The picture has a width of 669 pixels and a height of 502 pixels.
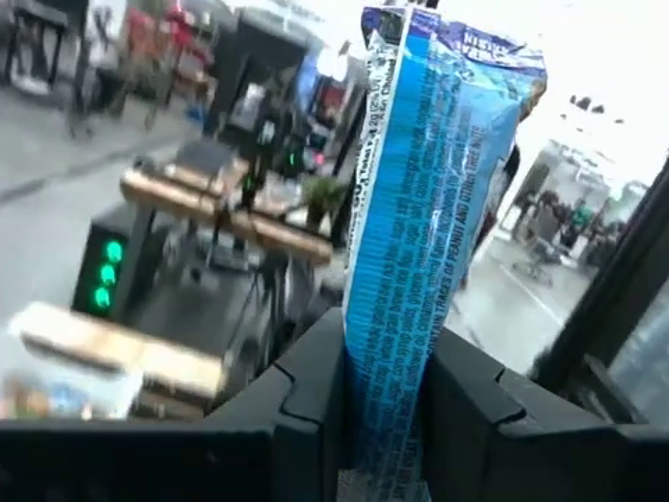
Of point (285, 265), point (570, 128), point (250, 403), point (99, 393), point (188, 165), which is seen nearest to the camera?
point (250, 403)

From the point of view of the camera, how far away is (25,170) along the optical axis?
3.396m

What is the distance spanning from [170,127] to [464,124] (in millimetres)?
5653

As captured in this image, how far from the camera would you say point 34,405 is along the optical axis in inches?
21.40

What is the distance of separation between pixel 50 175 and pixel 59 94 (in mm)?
2100

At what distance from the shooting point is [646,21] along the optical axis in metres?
3.438

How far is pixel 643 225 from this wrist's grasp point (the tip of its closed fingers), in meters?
0.608

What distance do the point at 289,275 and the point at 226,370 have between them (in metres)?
0.208

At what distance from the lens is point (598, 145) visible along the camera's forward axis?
12.864ft

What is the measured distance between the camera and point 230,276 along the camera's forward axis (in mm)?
2772

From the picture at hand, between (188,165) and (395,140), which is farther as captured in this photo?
(188,165)

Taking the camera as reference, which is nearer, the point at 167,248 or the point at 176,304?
the point at 176,304

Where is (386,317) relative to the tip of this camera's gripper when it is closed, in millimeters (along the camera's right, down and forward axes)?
(-3, -9, -31)

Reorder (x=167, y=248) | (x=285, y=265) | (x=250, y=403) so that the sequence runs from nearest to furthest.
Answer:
(x=250, y=403) < (x=285, y=265) < (x=167, y=248)

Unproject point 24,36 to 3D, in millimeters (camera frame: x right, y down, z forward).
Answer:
(-3276, -2262, 4781)

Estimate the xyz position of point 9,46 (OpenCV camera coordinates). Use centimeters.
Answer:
(-344.3, -216.2, 478.9)

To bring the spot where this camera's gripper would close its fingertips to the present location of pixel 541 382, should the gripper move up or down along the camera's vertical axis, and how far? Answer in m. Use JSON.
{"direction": "down", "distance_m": 0.175}

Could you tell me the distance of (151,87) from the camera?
5.094 metres

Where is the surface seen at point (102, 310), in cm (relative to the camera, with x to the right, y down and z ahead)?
(-107.8, 27.5, 209.8)

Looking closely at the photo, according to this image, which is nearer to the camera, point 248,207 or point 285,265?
point 285,265

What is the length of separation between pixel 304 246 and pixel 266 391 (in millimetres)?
1568

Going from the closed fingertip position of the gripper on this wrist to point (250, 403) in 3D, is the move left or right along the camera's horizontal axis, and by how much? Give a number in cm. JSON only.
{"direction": "left", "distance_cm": 2.3}

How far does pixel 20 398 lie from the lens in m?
0.548

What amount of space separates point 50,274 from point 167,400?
210.2cm

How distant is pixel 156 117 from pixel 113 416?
5324 millimetres

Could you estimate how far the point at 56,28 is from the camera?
480.0 cm

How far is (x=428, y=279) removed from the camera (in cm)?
7.6
